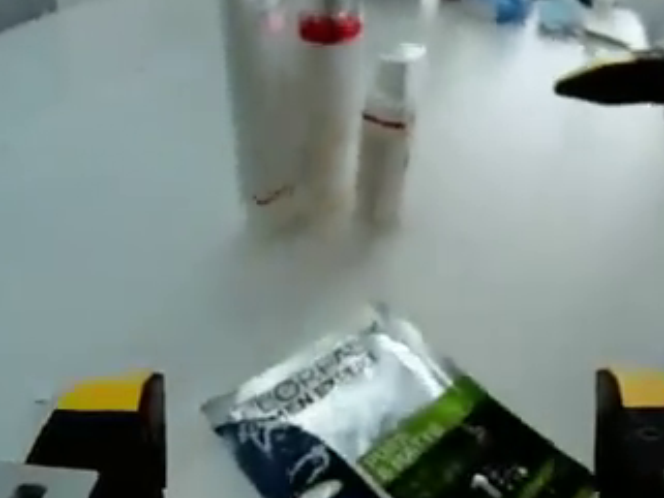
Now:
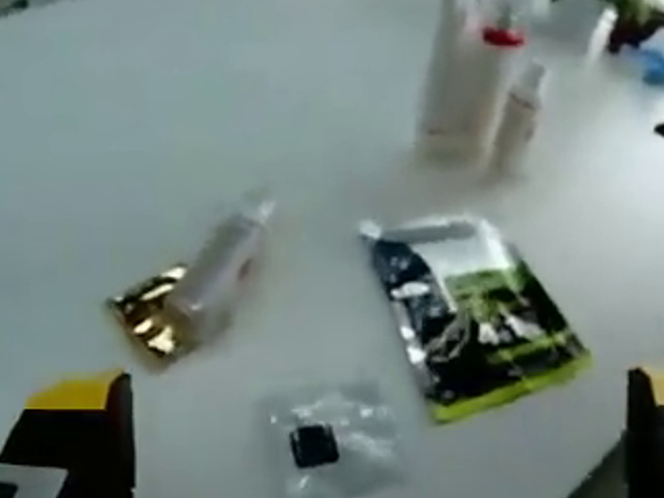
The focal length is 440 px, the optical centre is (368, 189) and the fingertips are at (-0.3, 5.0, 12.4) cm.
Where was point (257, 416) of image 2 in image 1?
out of view
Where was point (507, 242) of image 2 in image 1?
[426, 346]
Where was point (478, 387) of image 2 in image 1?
out of view
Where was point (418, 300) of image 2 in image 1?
out of view
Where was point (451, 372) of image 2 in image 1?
out of view
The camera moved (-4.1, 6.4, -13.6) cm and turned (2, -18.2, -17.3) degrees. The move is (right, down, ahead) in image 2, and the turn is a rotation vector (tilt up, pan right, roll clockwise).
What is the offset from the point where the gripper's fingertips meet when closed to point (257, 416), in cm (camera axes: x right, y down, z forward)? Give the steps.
Match in image 1: out of view, so can't triangulate
Estimated depth ≈ 20.6 cm
Right of the camera ≈ -5.9 cm
Down from the camera ≈ 12.0 cm
Offset = (right, down, depth) − fingertips = (-5.9, 12.0, 20.6) − (-0.3, 5.0, 12.4) = (-5.6, 7.0, 8.2) cm
If I closed now, would that point be between the fingertips? no
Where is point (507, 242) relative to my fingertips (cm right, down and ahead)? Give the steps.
Match in image 1: (426, 346)
Lens distortion: small
Without the rotation = (426, 346) rotated by (-2, 18.2, 17.3) degrees = (520, 410)
Shift in y = 410 − 242 = 168 px
Pixels from centre = 410 − 189 = 221 px
Depth = (focal length × move down − pixels from centre × move ahead) / shift = (440 × 6.4 − 221 × (-13.6)) / 168 = (2816 − (-3005.6)) / 168 = 5821.6 / 168 = 34.7 cm
Right of the camera ≈ 11.5 cm
Down from the camera ≈ 4.3 cm
Offset = (right, down, depth) − fingertips = (11.5, 4.3, 34.7) − (-0.3, 5.0, 12.4) = (11.8, -0.7, 22.3) cm
If I closed now, would that point be between the fingertips? no
